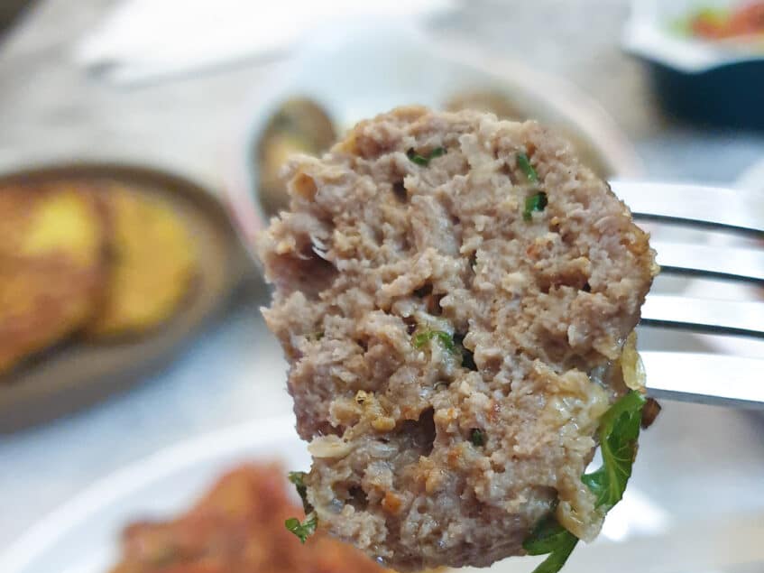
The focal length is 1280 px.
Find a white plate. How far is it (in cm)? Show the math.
Location: (406, 78)
Opposite edges: (247, 107), (587, 97)
Apparent span = √((587 - 247)² + (107 - 97)²) = 340 px
Physical span ≈ 13.9 cm
Distance from the camera = focal length · physical span / apparent span = 1280 · 13.9 / 340 = 52.3 cm
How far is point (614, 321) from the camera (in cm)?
26.8
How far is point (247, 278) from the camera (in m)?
0.505
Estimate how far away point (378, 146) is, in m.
0.281
